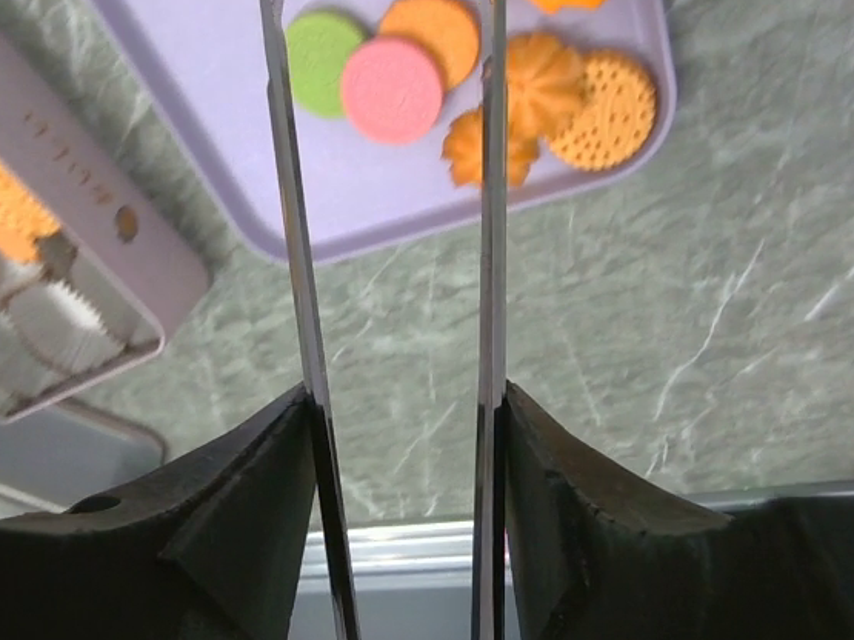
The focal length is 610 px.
Q1. Please provide the camera-relative position of the pink cookie as an (x, y, z) triple in m, using the convention x right, y down, z forward.
A1. (-0.015, -0.101, 0.253)

